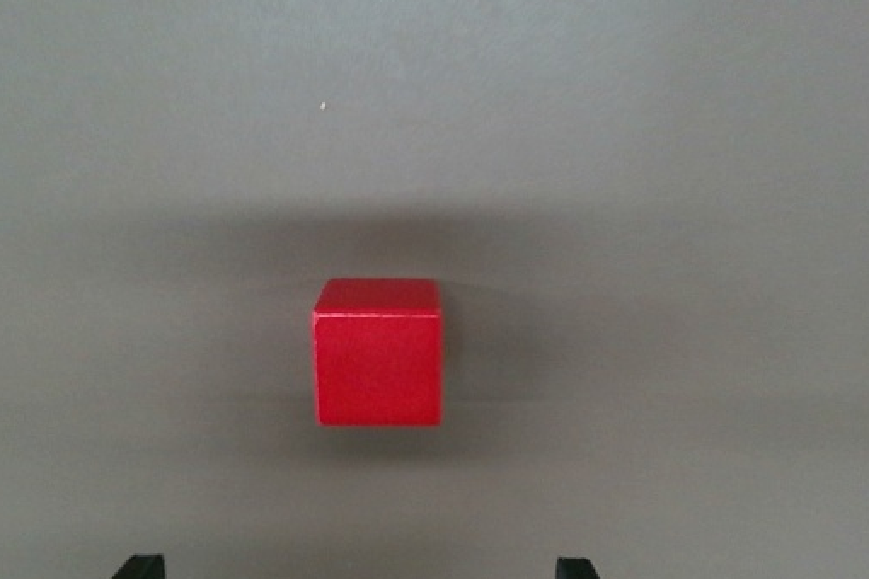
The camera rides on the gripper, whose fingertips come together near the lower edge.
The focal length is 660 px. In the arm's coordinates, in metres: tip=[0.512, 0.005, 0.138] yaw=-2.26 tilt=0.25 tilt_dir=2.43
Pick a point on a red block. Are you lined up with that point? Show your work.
Red block: pixel (377, 327)
Going straight down, the gripper lands at: (378, 397)
Offset right in the picture ≈ 0.001 m
Offset up in the picture ≈ 0.028 m
Picture right, in the arm's axes = (cos(yaw), sin(yaw)) = (cos(-2.26), sin(-2.26)) = (-0.636, -0.772)
Picture up, in the arm's axes = (-sin(yaw), cos(yaw)) = (0.772, -0.636)
Move = offset right * picture right + offset up * picture up = 0.001 * (-0.636, -0.772) + 0.028 * (0.772, -0.636) = (0.021, -0.019) m
New position = tip + move = (0.512, 0.005) + (0.021, -0.019) = (0.533, -0.014) m
Distance to move = sqrt(0.021^2 + (-0.019)^2) = 0.028 m
Lined up (within 0.02 m)? 0.028 >= 0.02, so no
